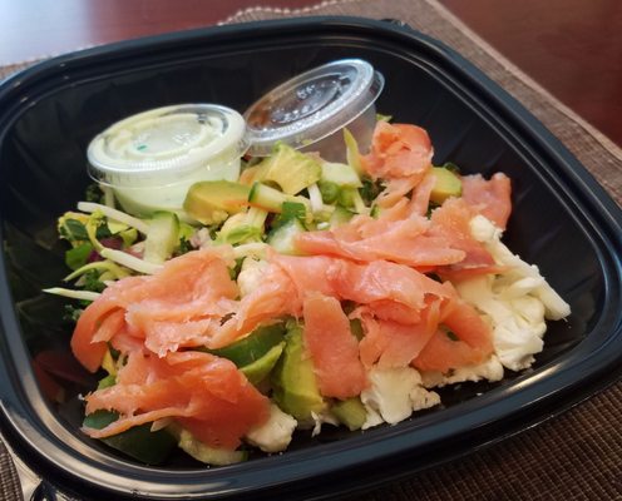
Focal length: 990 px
Input: Looking at this picture, how long is the clear condiment cup at (317, 110)? (in inches)
Output: Maybe 2.7 inches.
Input: Quick one: depth of the avocado slice at (296, 378)? (in inches)
Output: Depth: 14.3 inches.
Input: Tell me the distance from the camera to the small plastic sauce container at (167, 154). (in inches)
Output: The camera is 17.6 inches from the small plastic sauce container at (167, 154).
